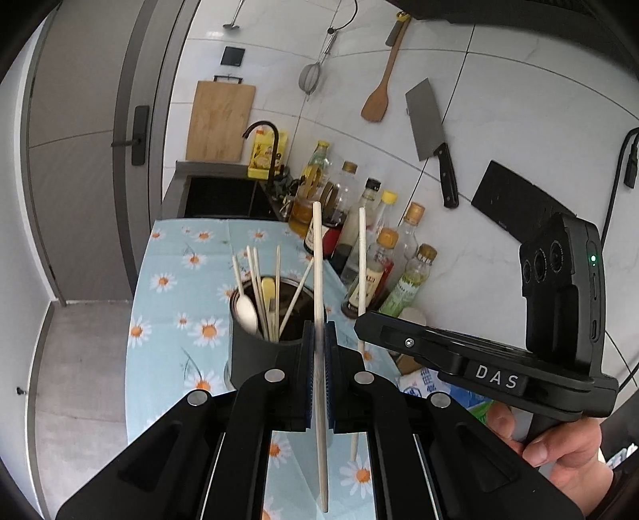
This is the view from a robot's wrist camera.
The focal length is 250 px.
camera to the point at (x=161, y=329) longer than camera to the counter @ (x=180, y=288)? no
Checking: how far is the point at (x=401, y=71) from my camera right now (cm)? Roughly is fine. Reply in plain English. The camera is separated from the point at (x=401, y=71) by 45 cm.
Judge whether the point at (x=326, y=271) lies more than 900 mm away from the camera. no
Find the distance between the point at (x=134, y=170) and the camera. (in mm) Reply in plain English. Looking through the camera, the point at (x=134, y=170) is about 833 mm away.
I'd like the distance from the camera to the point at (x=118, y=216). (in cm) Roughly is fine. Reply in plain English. From where the picture was taken, the point at (x=118, y=216) is about 92 cm away.
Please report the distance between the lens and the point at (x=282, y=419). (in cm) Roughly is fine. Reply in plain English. Seen from the camera, the point at (x=282, y=419) lies at a depth of 7 cm.
